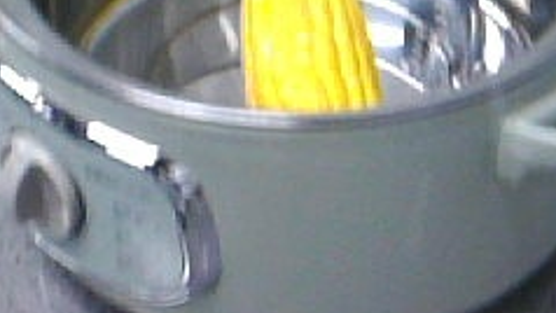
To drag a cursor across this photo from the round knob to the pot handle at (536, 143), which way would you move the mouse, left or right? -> Right
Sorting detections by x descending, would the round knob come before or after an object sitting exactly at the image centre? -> After
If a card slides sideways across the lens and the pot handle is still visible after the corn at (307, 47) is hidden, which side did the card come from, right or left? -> Left
